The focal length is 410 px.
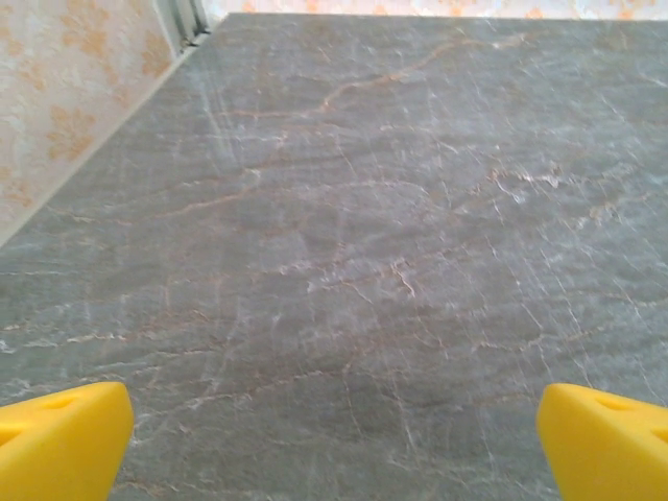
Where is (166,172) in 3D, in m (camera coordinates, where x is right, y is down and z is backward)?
(-0.106, -0.051, -0.266)

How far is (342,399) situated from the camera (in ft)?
0.539

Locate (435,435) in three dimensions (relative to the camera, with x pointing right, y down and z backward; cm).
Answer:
(4.0, 6.9, -15.3)

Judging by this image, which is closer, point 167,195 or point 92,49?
point 167,195

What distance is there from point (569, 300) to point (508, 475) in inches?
3.26

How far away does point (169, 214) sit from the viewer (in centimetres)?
24.1

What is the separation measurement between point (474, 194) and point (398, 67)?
0.152 meters

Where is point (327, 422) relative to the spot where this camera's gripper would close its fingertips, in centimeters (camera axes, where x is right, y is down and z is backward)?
(-0.2, 3.2, -6.6)

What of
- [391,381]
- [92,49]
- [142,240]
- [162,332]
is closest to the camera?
[391,381]

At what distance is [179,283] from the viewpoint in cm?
20.8

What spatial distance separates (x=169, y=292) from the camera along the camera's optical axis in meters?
0.205

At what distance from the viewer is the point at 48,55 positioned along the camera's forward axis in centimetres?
32.5

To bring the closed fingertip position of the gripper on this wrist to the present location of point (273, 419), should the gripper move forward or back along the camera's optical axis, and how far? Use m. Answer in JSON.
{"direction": "forward", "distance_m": 0.068}

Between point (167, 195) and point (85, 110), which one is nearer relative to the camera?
point (167, 195)

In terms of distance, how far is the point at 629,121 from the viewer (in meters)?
0.258

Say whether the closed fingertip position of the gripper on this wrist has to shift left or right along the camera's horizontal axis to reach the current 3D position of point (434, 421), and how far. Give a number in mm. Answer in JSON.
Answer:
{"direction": "right", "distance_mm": 39}

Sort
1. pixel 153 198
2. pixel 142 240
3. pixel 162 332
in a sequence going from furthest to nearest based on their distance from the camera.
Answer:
1. pixel 153 198
2. pixel 142 240
3. pixel 162 332

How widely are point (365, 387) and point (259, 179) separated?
0.477 feet

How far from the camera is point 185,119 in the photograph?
0.305 metres

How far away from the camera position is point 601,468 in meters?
0.074

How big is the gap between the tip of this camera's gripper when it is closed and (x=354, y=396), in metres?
0.076

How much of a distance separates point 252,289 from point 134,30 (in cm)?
34.7

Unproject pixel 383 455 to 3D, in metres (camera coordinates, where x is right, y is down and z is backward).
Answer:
(0.020, 0.075, -0.150)

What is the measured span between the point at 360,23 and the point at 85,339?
351 mm

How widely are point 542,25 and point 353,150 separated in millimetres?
229

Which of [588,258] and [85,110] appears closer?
[588,258]

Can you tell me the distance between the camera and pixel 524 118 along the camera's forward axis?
270mm
